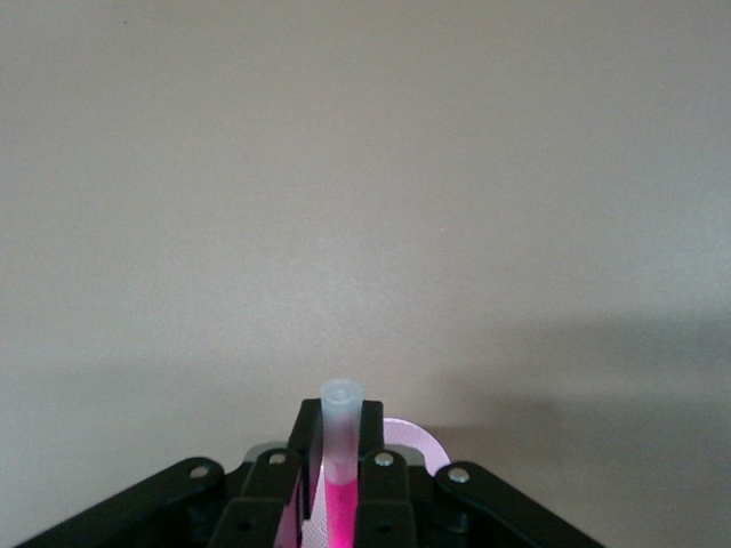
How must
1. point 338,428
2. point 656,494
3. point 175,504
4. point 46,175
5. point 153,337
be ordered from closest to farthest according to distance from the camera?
point 175,504 < point 338,428 < point 656,494 < point 153,337 < point 46,175

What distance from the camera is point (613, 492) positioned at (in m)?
0.25

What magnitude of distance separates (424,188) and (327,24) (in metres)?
0.14

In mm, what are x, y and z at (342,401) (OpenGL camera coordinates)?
(-9, -42, -151)

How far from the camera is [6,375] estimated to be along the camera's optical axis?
1.159ft

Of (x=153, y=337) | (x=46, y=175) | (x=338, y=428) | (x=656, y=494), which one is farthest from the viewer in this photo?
(x=46, y=175)

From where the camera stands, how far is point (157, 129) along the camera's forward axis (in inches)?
13.52

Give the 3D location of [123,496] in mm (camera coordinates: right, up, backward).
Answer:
(-57, -50, -102)

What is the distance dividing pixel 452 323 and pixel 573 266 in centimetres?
8.1

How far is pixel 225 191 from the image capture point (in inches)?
12.82

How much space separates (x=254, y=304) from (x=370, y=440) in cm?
19.9

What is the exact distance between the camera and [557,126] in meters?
0.28

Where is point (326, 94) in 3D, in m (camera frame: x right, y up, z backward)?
(-0.031, 0.132, -0.315)

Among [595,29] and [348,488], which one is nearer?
[348,488]

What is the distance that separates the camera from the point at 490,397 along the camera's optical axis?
0.27 meters

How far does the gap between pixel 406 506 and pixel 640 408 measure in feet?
0.73

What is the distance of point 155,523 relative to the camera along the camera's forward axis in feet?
0.31

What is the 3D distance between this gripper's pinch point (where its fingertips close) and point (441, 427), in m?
0.13

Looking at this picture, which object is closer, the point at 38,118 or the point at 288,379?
the point at 288,379

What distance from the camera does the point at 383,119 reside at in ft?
1.00

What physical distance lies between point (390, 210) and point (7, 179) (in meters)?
0.33

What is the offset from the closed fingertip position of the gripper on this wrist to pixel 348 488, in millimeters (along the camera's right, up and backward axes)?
(3, -16, -1)

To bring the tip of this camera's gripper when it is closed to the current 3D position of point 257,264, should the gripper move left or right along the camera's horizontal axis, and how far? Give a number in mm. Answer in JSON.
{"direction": "left", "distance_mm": 69}

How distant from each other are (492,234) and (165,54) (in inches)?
11.48

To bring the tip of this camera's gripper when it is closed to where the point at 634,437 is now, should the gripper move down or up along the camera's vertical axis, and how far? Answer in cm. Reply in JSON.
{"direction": "down", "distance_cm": 3.0}

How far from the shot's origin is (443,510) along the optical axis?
107 mm
